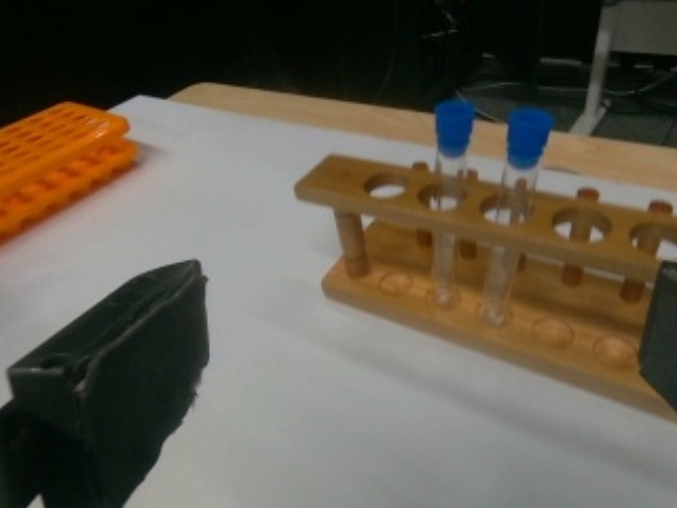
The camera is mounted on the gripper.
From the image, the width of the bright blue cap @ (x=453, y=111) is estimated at 1.4 cm.
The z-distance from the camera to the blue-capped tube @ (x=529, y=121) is 17.3 cm.
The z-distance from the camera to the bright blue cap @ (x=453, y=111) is 18.8 cm.
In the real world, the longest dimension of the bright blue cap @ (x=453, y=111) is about 2.3 cm.
